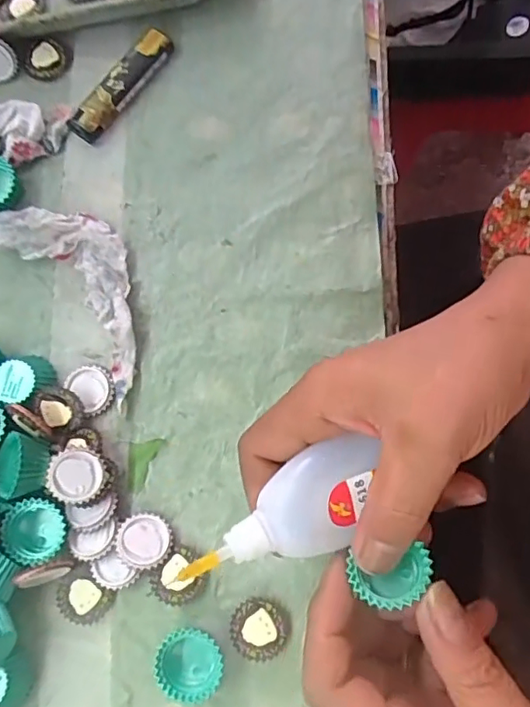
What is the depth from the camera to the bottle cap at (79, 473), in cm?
28.1
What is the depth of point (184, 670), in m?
0.265
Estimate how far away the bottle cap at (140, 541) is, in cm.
28.6
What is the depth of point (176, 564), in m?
0.281
